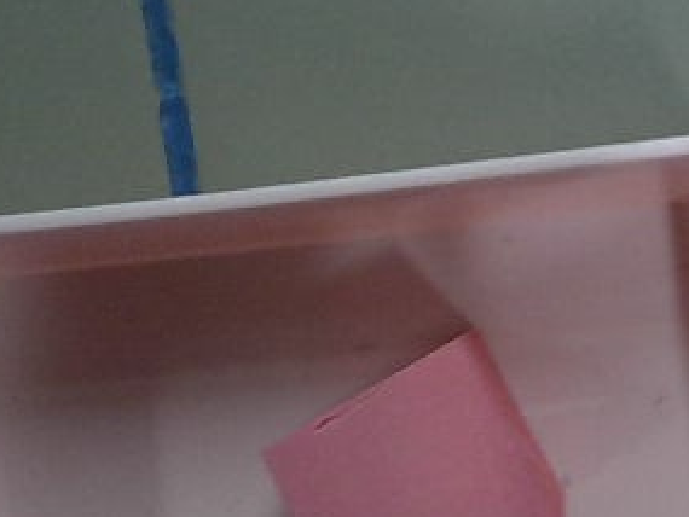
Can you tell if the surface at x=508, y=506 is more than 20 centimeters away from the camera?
yes
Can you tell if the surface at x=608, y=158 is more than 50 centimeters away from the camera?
no
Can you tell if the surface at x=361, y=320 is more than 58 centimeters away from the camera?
no
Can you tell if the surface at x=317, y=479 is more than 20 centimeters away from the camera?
yes
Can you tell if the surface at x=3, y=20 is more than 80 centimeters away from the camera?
no
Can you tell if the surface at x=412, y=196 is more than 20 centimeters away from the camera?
yes
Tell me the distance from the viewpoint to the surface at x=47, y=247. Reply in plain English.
Relative to the camera, the surface at x=47, y=247 sits at a depth of 32.5 centimeters.
